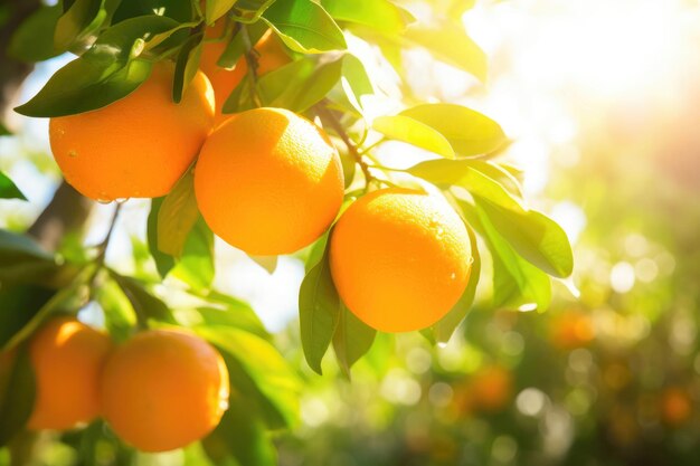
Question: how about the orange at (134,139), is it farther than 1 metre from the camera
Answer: no

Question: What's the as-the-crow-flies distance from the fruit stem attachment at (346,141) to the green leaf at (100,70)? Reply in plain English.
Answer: Approximately 0.132 metres.

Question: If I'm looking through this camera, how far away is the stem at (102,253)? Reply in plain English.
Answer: I'd say 0.649 metres.

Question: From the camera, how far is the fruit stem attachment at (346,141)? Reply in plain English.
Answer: Its depth is about 0.554 metres.

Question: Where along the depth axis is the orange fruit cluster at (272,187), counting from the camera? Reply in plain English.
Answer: Its depth is about 0.483 metres.

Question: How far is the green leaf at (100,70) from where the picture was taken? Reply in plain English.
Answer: The depth is 0.480 metres.

